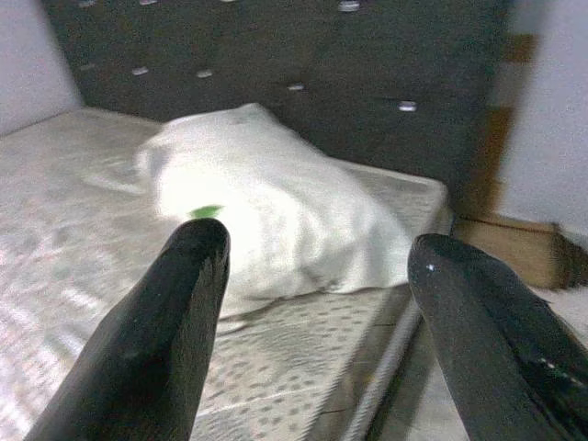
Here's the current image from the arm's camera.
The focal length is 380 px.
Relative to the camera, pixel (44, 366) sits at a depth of 51 centimeters.
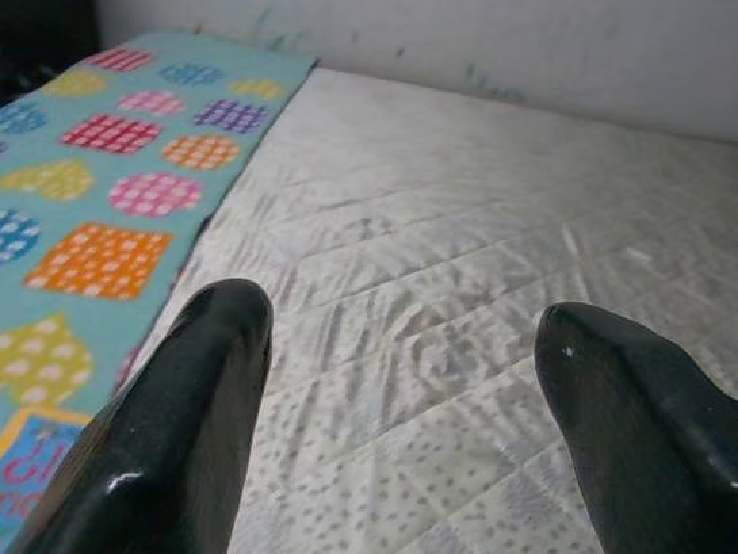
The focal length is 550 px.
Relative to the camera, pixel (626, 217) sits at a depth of 99 centimeters.
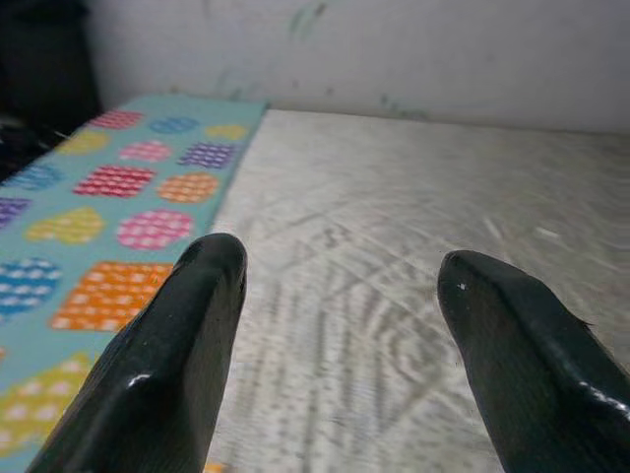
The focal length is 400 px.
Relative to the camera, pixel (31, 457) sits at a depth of 39 centimeters.
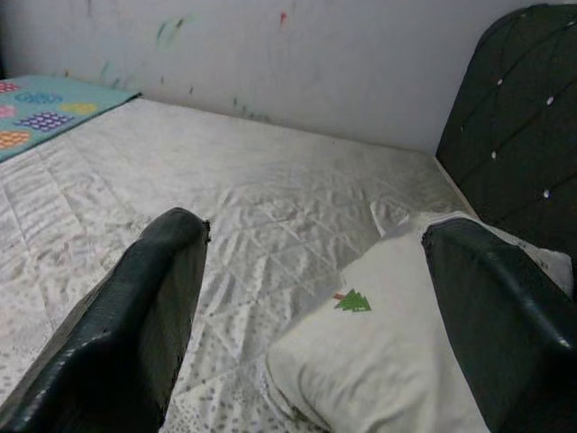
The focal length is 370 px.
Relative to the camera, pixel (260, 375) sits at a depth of 52 centimeters.
